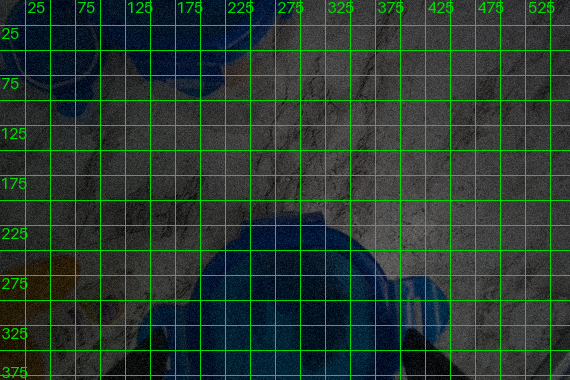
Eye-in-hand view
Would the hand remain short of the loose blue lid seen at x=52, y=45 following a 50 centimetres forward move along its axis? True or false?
False
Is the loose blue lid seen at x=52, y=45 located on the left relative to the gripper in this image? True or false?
True
